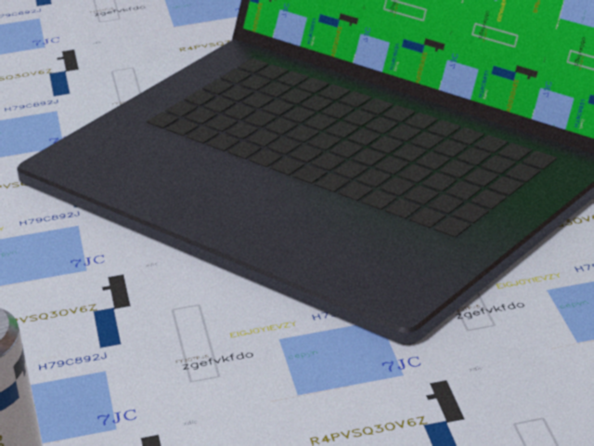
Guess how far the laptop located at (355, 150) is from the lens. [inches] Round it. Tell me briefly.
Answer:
Looks like 46 inches.
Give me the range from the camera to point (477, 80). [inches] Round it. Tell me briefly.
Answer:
Around 47 inches.
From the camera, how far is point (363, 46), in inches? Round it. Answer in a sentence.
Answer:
I'd say 49 inches.
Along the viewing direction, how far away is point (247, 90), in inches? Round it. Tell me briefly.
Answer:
Around 49 inches.
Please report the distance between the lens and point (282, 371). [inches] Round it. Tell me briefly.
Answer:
Close to 39 inches.
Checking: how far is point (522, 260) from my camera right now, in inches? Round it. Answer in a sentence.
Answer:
I'd estimate 42 inches.
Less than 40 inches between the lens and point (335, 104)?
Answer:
No.
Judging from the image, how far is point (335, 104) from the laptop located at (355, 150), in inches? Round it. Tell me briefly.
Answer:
Best guess: 3 inches.
